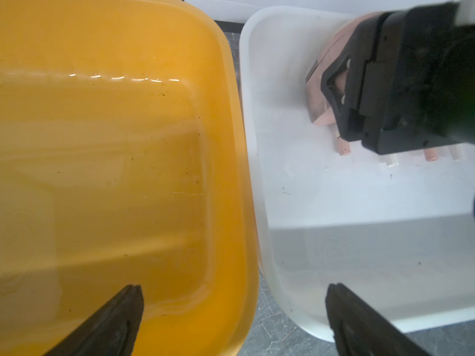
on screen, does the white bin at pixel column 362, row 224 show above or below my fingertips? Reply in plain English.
The white bin at pixel column 362, row 224 appears above the fingertips in the picture.

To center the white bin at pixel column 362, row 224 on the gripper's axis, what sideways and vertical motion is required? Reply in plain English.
You'd move 14.1 centimetres to the right and 5.0 centimetres down.

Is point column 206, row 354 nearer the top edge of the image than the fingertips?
Nope.

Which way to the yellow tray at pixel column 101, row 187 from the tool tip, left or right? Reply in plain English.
For the yellow tray, it's left.

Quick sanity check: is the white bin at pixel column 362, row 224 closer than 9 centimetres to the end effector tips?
Nope

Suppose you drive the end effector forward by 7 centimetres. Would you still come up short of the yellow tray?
Yep

